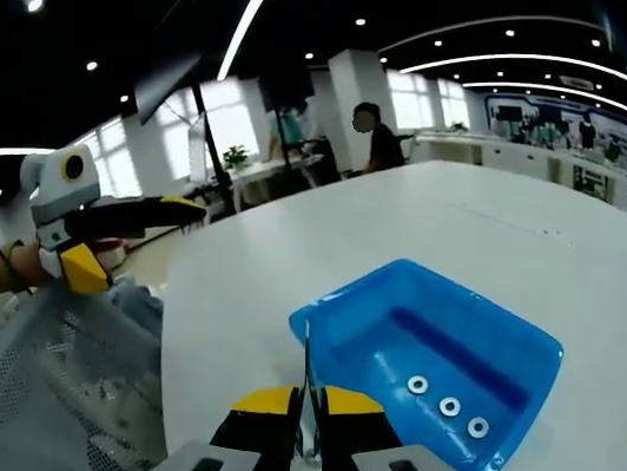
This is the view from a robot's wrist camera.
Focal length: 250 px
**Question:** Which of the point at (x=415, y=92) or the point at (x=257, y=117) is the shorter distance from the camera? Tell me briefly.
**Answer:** The point at (x=257, y=117) is in front.

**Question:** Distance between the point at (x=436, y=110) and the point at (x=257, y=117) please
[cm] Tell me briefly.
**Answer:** approx 408.8 cm

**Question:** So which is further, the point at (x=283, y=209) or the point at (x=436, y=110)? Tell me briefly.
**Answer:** The more distant is the point at (x=436, y=110).

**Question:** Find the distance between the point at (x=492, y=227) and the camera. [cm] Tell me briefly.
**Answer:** The camera is 35.7 cm from the point at (x=492, y=227).

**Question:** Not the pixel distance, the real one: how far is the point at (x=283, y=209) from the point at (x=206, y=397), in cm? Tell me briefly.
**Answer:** I'd say 54.5 cm.

